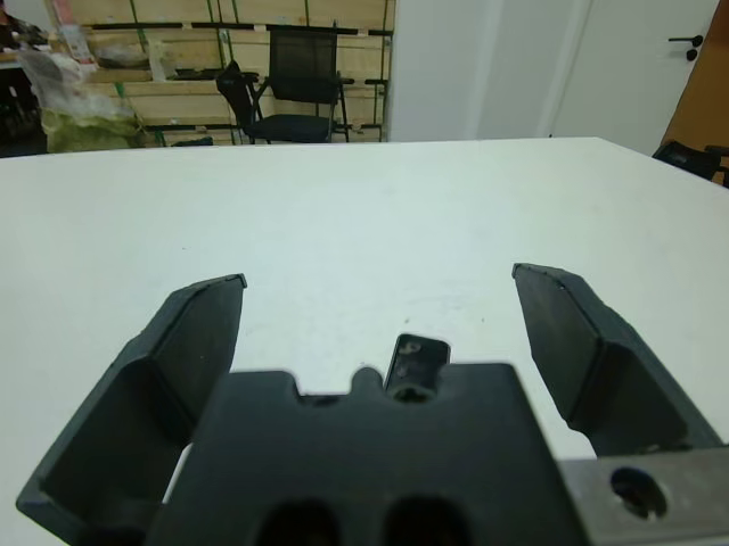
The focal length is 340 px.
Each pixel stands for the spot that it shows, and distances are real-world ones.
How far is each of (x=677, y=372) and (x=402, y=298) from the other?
16.2 cm

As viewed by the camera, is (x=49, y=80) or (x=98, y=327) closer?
(x=98, y=327)

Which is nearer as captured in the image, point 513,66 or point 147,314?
point 147,314

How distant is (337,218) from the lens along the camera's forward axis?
1.047ft

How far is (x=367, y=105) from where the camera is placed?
2.302 m

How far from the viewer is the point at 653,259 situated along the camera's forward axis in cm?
28.3

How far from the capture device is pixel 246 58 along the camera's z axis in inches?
80.35

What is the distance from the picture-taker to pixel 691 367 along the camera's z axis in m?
0.189

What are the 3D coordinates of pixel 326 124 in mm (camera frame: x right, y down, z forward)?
(-272, -911, 1834)

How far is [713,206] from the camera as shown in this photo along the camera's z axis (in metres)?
0.382

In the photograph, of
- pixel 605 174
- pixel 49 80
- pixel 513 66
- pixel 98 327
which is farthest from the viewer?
pixel 513 66

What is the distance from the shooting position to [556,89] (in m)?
2.298

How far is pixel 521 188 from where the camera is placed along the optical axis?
403 mm

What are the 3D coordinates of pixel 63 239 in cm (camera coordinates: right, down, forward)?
(-25.1, -4.2, 26.6)

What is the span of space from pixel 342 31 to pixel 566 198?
2277 millimetres

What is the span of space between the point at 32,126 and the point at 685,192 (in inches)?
149.65

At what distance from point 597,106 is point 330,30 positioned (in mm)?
1720

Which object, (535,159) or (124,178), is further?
(535,159)

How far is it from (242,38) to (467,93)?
1.440 metres

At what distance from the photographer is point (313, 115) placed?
6.893 ft

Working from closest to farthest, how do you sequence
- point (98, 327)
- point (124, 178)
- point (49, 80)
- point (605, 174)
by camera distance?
point (98, 327), point (124, 178), point (605, 174), point (49, 80)

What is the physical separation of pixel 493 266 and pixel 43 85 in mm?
2488

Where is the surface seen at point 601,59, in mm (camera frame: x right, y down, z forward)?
(1374, -1418, 2023)
